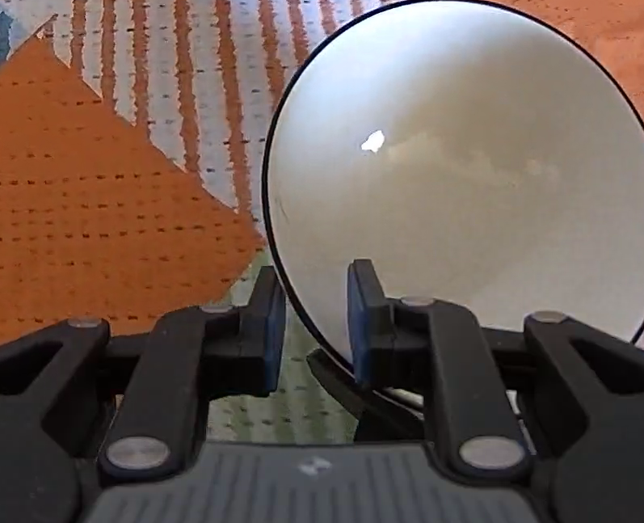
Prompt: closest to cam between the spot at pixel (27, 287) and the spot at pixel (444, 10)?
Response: spot at pixel (444, 10)

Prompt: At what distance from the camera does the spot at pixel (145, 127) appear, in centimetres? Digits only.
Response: 21.3

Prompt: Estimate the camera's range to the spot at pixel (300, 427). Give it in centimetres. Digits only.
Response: 20.5

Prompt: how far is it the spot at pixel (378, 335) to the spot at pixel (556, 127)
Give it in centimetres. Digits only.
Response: 10.5

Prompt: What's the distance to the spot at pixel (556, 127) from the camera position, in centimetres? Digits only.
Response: 17.4

